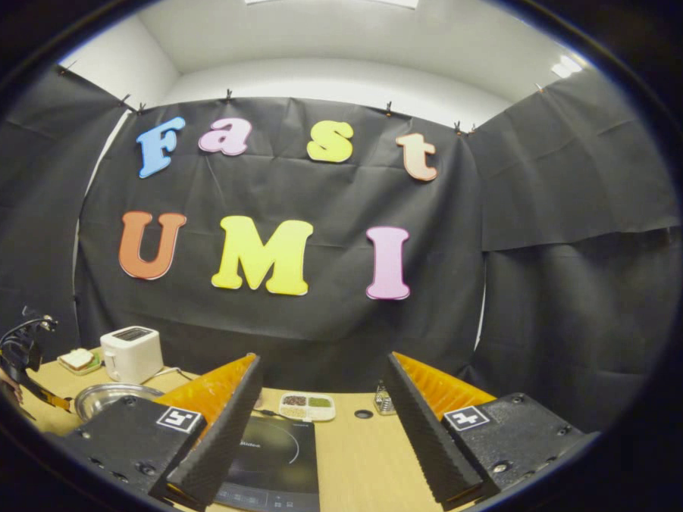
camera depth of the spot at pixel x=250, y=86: 41.8 inches
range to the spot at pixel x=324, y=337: 32.9 inches
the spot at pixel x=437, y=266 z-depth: 36.4 inches
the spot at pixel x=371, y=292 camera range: 34.5 inches
